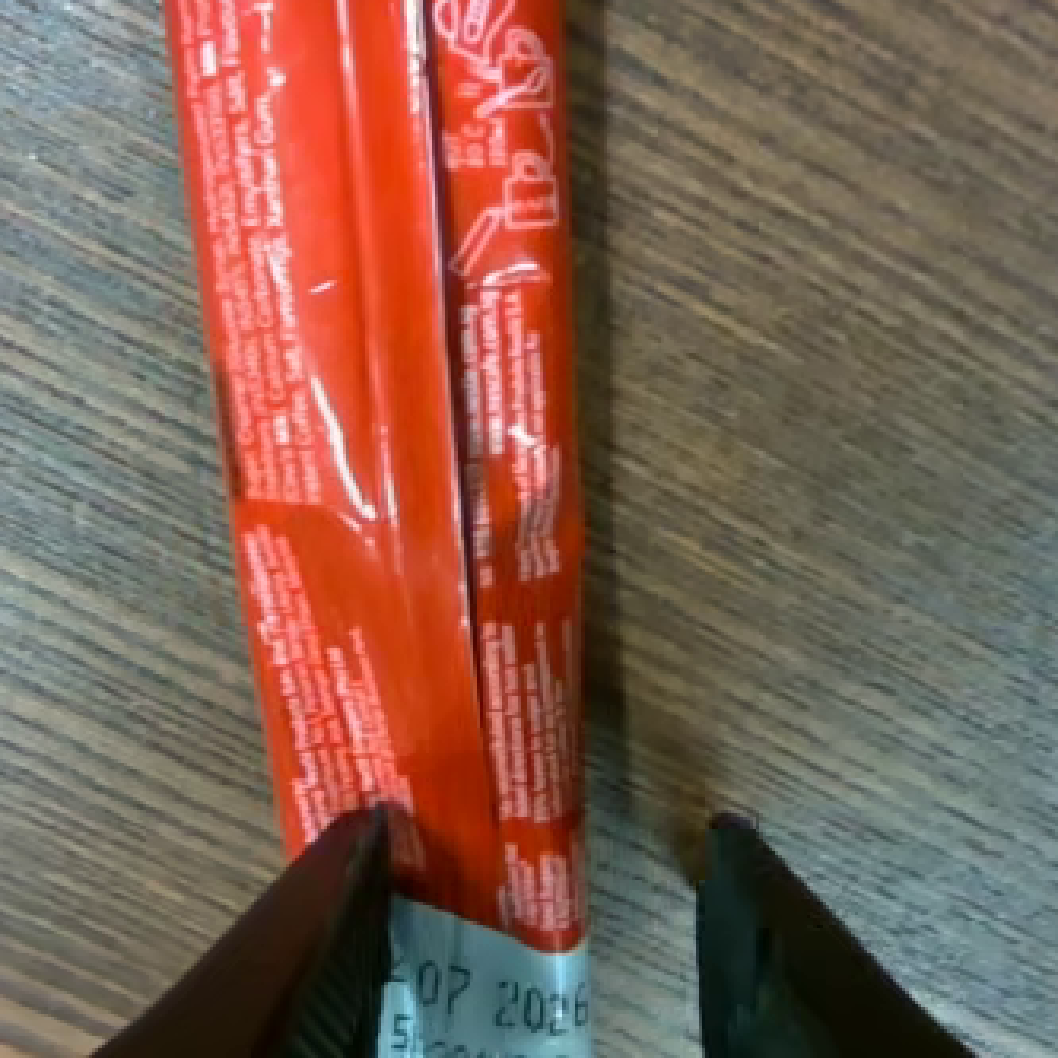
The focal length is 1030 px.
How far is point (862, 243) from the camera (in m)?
0.085
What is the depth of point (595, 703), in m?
0.096
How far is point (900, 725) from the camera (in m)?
0.095
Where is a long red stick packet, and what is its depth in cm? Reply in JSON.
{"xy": [366, 23], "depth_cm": 7.4}
